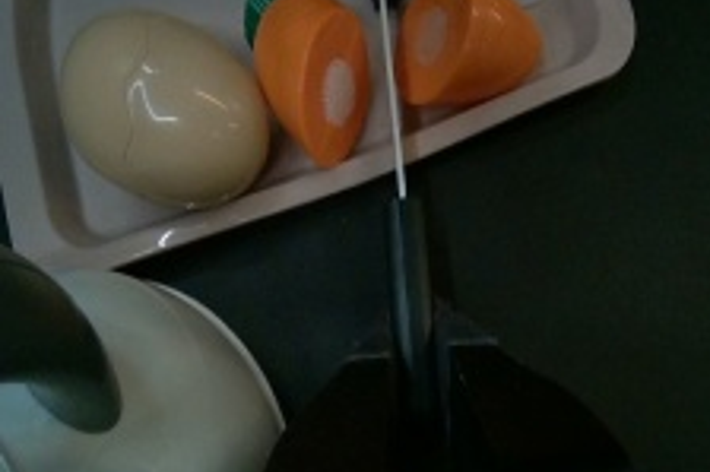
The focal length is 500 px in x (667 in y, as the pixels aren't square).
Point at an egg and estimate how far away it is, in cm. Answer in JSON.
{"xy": [169, 109], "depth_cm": 14.5}
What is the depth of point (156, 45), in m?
0.146
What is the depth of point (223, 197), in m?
0.162
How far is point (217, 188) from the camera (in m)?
0.156
